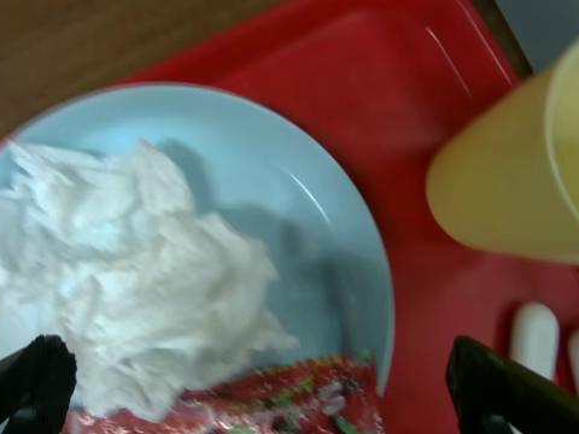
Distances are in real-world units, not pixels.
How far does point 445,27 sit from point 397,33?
0.024 m

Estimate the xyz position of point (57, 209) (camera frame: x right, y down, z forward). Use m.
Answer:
(-0.093, -0.003, 0.151)

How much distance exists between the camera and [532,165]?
0.120 m

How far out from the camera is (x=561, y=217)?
119 millimetres

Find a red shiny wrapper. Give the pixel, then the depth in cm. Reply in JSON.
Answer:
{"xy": [292, 405], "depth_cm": 14.3}

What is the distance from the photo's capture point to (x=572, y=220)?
11.6 centimetres

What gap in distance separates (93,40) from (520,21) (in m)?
0.218

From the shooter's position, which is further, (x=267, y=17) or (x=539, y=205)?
(x=267, y=17)

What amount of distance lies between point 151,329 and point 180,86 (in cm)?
10.0

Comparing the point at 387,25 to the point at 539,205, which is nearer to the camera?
the point at 539,205

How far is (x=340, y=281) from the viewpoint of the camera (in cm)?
18.2

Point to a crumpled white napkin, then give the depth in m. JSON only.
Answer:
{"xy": [116, 283], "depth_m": 0.149}

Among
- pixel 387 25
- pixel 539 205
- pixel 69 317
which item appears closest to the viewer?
pixel 539 205

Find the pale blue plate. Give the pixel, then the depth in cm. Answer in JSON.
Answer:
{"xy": [309, 217], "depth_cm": 18.3}

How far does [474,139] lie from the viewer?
15.2 cm

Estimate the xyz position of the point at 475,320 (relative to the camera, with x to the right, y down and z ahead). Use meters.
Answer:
(0.090, 0.050, 0.196)

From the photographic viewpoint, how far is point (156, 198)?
0.534 feet

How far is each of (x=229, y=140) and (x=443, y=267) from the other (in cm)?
12.0

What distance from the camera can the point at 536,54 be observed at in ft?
0.699

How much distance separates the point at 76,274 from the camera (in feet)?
0.488
